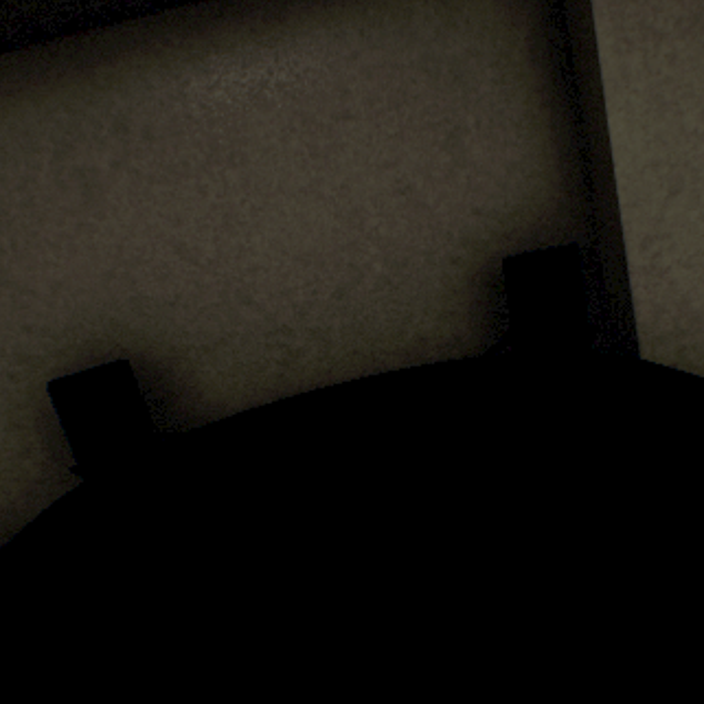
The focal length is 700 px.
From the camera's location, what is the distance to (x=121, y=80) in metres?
4.54

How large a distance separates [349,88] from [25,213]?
215cm

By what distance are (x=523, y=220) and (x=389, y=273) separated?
934mm

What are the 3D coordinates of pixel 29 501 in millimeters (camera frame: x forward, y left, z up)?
(4798, 2224, -1052)

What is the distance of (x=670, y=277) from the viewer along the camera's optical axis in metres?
4.43

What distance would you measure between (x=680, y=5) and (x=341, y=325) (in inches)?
104

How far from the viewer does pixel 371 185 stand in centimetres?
468

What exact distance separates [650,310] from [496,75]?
5.69 feet

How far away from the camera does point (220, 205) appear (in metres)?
4.65

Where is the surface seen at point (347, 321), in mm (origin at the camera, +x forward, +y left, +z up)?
(4764, 21, 173)

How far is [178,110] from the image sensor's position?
15.0ft

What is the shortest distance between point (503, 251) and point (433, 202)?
0.56m

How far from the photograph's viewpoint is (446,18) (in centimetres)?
459

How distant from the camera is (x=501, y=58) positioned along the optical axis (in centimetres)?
463

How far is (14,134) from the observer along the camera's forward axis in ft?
14.9

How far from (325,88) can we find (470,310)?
5.35 feet

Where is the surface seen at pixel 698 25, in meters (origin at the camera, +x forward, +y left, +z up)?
(4.27, -1.97, 1.80)

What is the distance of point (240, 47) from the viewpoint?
455 centimetres
